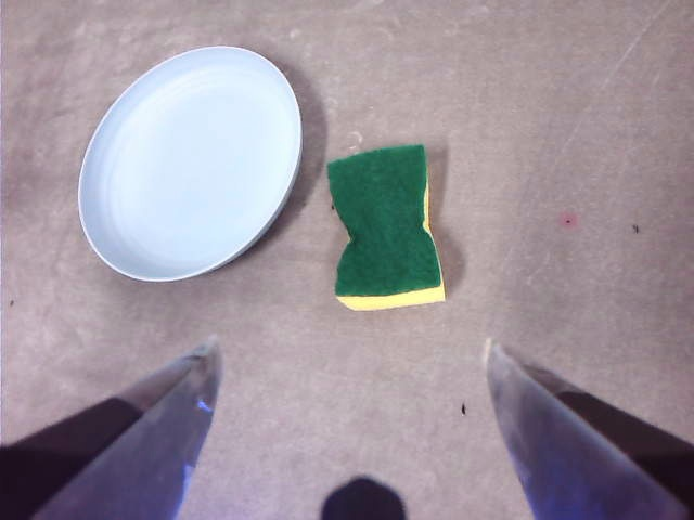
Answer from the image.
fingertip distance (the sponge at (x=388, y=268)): 0.167 m
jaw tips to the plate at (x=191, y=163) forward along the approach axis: 0.293 m
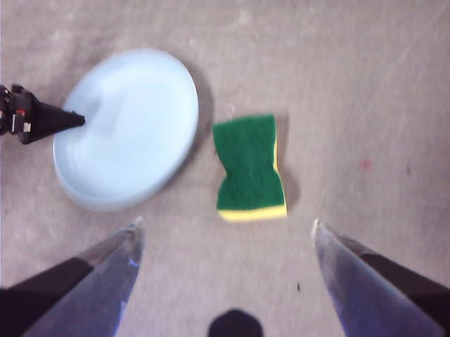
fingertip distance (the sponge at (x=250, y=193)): 0.169 m
